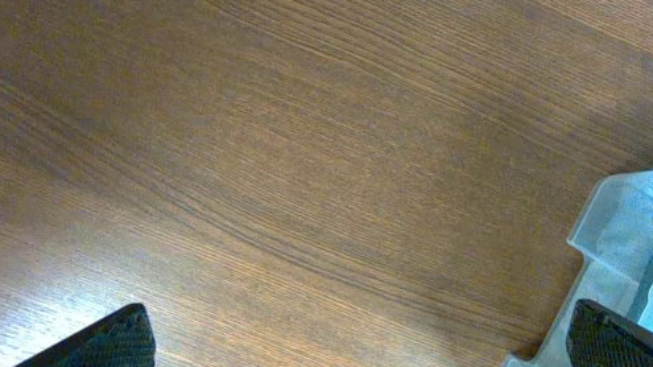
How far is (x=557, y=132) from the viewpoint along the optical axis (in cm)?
33.3

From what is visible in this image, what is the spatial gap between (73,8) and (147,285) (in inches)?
8.97

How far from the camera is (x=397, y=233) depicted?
345 millimetres

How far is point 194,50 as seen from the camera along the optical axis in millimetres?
347

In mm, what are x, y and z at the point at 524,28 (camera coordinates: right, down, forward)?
(160, -126, 330)

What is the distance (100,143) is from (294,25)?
0.181 meters

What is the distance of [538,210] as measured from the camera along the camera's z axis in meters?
0.337

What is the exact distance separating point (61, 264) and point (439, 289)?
307 mm

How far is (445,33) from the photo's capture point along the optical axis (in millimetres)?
334

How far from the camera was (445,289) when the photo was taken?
13.60 inches

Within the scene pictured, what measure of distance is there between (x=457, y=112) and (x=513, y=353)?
204 mm

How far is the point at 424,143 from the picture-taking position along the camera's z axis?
340 mm

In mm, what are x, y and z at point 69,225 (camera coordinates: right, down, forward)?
(-205, 33, 361)

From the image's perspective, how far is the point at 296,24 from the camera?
0.341 metres

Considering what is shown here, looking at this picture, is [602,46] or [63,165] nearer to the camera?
[602,46]

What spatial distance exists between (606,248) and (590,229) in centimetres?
2.7

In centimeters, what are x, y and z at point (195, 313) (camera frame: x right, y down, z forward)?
(-10.5, 10.5, 35.9)

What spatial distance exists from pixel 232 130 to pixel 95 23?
0.450 ft

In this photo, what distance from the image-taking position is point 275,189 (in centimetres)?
34.9
